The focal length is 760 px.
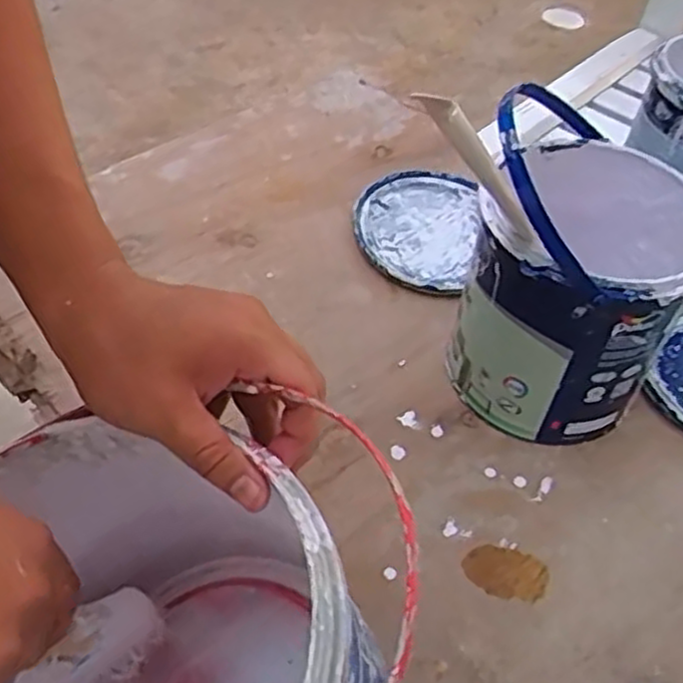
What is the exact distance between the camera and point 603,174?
0.559 metres

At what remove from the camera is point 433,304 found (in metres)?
0.645

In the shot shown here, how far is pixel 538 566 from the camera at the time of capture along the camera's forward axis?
50.6 centimetres

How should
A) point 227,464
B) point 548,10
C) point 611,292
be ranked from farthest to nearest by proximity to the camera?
point 548,10 > point 611,292 > point 227,464

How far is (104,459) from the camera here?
13.78 inches

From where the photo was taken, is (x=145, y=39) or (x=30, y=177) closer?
(x=30, y=177)

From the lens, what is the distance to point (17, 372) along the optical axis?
0.567m

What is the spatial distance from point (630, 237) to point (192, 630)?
41.3 cm

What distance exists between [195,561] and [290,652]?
0.075 m

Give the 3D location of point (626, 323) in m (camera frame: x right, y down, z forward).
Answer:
(0.176, -0.011, 0.466)

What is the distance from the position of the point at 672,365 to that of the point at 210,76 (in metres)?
1.256

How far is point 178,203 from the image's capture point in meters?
0.696

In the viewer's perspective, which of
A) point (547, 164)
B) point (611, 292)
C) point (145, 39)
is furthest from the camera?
point (145, 39)

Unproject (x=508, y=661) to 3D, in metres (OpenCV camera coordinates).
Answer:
(0.103, 0.197, 0.470)

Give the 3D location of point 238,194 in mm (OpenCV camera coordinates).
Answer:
(-98, -140, 725)

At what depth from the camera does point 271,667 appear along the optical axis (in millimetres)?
430

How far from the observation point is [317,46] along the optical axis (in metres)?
1.733

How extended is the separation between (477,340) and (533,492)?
0.380 ft

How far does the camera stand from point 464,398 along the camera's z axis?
0.591 metres

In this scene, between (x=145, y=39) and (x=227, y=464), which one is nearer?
(x=227, y=464)

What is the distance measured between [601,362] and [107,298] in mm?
335

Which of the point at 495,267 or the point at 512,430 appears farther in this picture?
the point at 512,430

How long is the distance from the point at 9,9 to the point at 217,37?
5.068 feet
